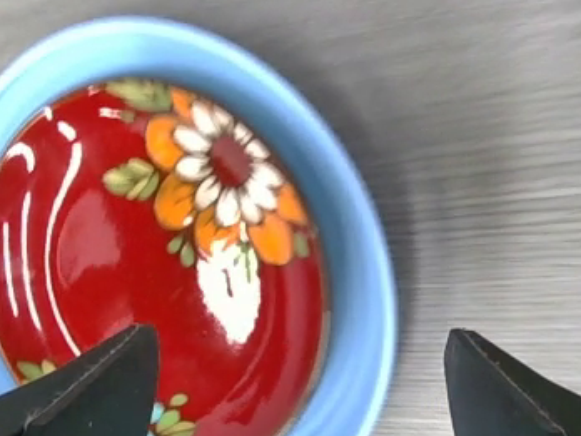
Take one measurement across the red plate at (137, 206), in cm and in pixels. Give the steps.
Physical size ~ 15.0 cm
Opposite edges: (5, 157), (311, 385)
Size in pixels = sqrt((311 - 5)**2 + (385 - 157)**2) = 382 px
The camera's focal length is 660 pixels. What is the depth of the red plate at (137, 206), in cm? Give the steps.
Depth = focal length * physical size / size in pixels = 660 * 15.0 / 382 = 25.9 cm
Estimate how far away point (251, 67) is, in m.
0.210
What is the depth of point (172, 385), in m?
0.265
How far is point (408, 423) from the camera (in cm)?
24.8
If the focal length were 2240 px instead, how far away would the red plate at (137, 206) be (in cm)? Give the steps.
Depth = focal length * physical size / size in pixels = 2240 * 15.0 / 382 = 88.0 cm
